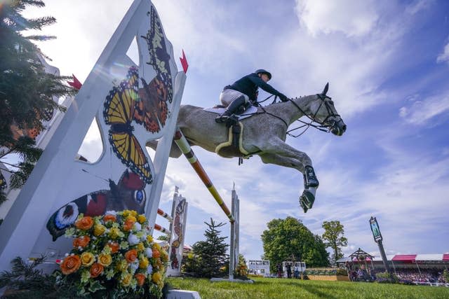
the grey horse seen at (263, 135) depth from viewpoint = 3.2 meters.
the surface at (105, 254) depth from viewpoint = 1.5 meters.
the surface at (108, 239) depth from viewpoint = 1.6 meters.
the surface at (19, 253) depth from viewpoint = 1.4 meters.
